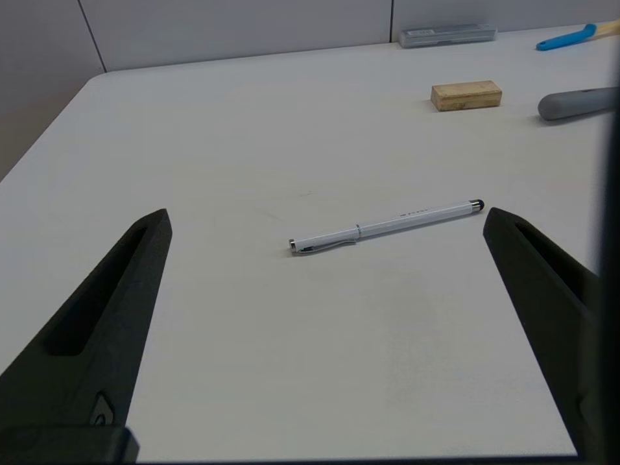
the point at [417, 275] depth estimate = 10.1in
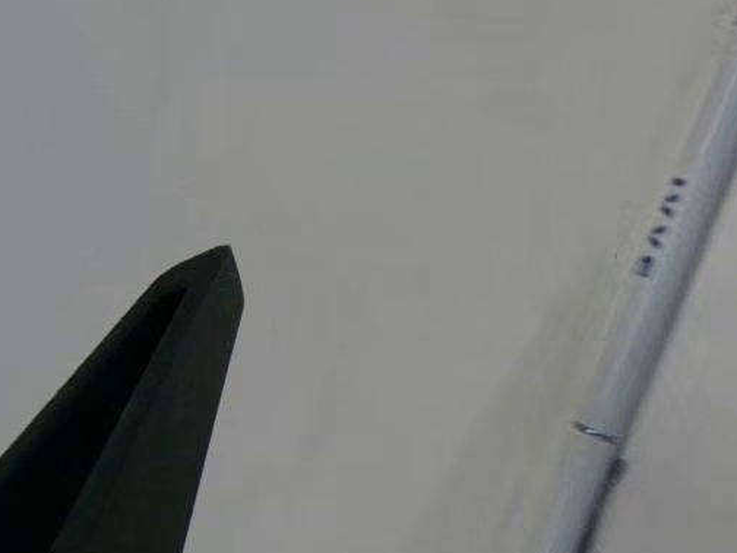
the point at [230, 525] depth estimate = 8.9in
